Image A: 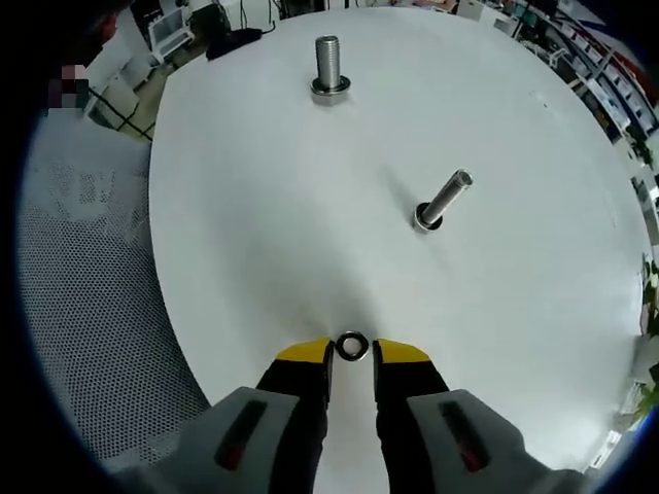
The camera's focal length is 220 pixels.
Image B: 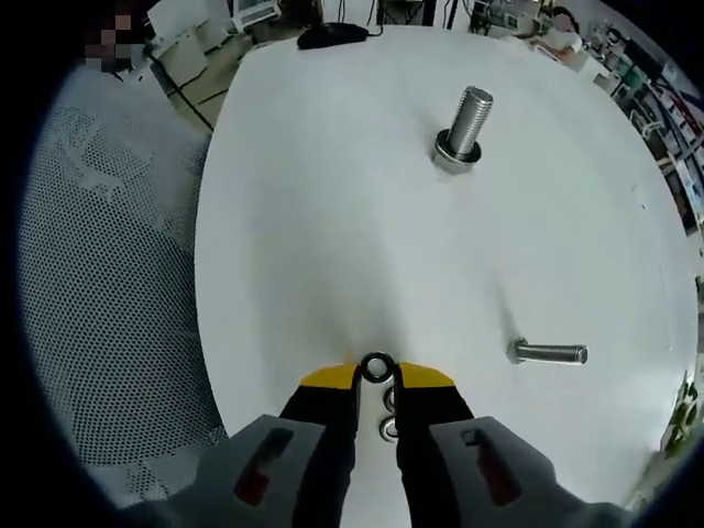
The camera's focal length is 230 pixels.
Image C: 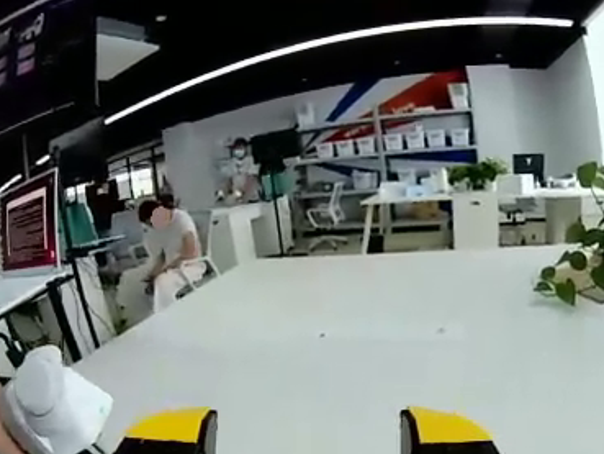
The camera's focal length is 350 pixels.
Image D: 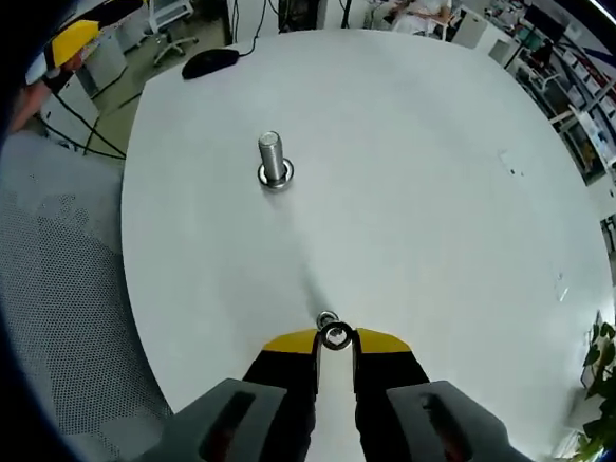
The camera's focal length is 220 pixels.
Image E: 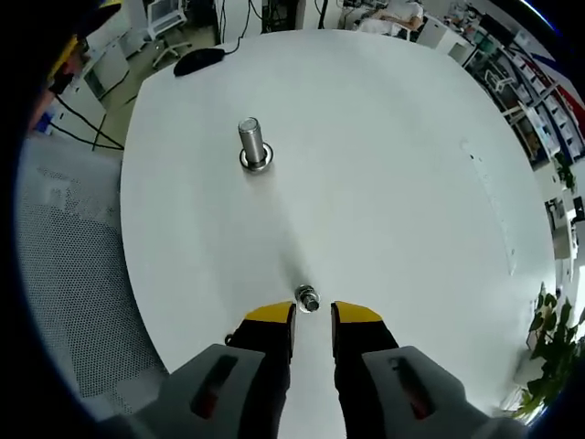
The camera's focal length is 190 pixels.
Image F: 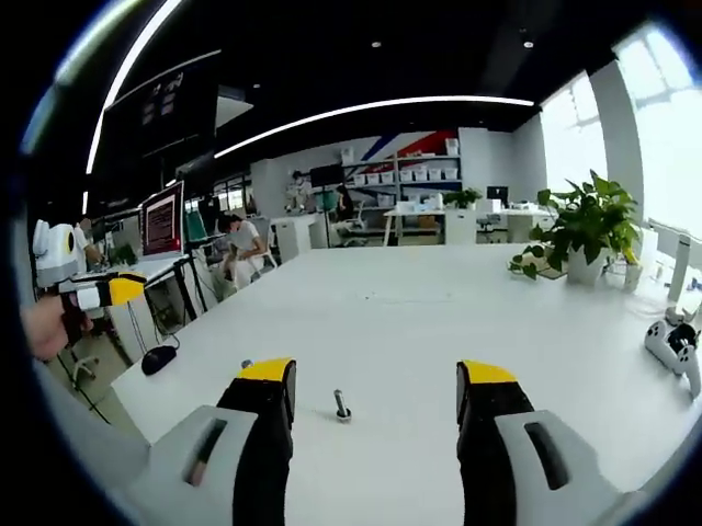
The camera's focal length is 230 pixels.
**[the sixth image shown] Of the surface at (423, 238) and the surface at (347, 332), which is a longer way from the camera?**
the surface at (423, 238)

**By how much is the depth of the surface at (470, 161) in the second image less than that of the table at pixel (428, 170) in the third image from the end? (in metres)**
0.098 meters

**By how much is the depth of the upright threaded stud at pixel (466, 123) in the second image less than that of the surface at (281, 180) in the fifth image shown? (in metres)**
0.087 meters

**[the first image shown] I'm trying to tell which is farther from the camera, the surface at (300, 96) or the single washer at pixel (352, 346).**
the surface at (300, 96)

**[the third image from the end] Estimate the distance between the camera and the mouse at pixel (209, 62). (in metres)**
0.293 meters

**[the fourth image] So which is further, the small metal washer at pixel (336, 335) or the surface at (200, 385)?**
the surface at (200, 385)

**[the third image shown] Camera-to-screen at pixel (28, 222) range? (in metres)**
0.699 meters

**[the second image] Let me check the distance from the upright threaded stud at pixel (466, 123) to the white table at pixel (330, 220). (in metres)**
0.112 meters

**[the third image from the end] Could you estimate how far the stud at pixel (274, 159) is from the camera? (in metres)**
0.186 meters

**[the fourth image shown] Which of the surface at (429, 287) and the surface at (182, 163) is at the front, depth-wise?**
the surface at (429, 287)

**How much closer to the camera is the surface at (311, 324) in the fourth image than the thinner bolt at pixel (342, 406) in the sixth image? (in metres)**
0.059 meters

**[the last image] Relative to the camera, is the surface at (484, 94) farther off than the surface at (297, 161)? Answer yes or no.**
no

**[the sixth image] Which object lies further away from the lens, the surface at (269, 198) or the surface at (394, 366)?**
the surface at (269, 198)

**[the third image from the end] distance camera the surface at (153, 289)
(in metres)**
0.195 meters

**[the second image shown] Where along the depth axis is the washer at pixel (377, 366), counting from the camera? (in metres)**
0.125 meters

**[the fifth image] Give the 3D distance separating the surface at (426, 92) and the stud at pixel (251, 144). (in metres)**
0.405 meters

